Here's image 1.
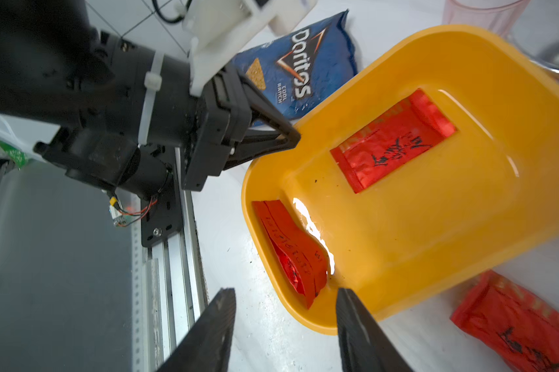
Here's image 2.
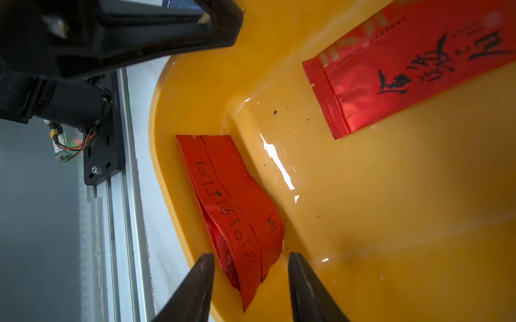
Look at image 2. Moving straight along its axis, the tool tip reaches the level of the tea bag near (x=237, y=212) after 3 cm.
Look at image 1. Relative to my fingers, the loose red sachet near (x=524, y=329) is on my right.
